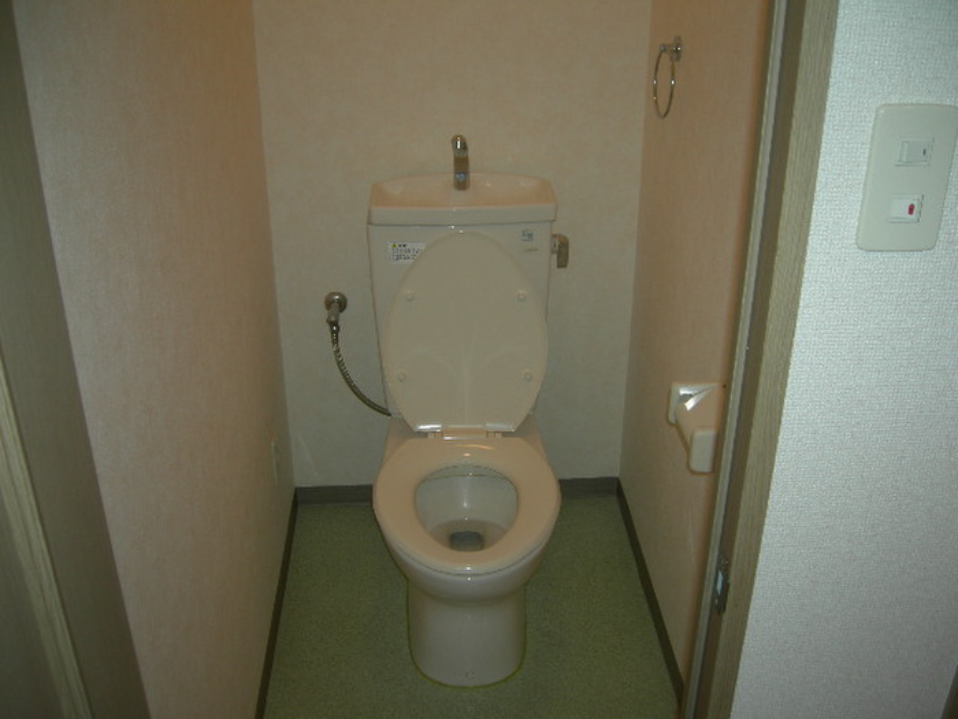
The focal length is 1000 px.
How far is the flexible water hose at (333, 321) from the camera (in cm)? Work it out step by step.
Edges: (332, 291), (380, 414)
True size ≈ 31.2 cm
Size in the image = sqrt((380 - 332)^2 + (414 - 291)^2) = 132 px
Depth = focal length * true size / size in the image = 1000 * 31.2 / 132 = 236.4 cm
